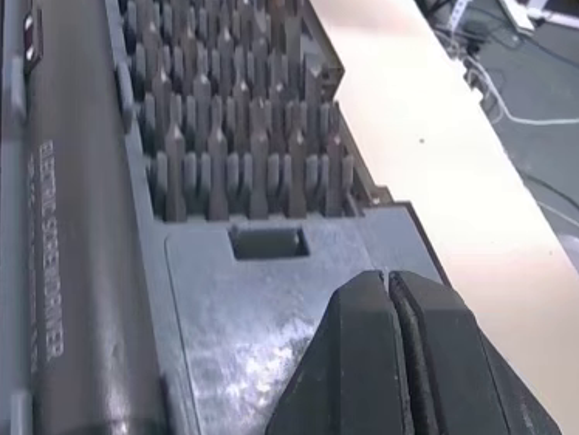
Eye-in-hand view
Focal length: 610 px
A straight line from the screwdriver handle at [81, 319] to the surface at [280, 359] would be 31 mm long.
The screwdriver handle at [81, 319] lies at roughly 86 mm from the camera.
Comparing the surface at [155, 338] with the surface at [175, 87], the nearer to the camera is the surface at [155, 338].
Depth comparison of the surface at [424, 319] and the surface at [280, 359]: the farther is the surface at [280, 359].
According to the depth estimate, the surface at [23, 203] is 103 mm from the camera.
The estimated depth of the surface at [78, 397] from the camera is 79 mm.
